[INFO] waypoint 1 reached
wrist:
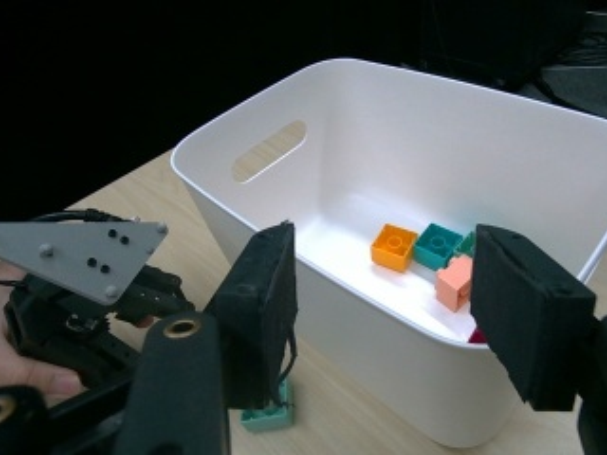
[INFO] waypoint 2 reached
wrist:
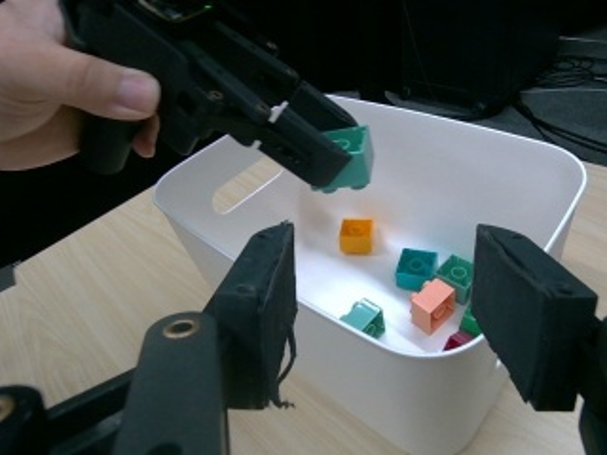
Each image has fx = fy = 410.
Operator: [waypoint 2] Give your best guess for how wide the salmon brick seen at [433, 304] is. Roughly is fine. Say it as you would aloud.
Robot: Four centimetres
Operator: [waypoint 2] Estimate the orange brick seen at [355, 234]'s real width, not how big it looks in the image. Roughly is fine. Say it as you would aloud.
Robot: Three centimetres
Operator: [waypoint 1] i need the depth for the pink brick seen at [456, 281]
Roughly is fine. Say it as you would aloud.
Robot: Thirty-one centimetres
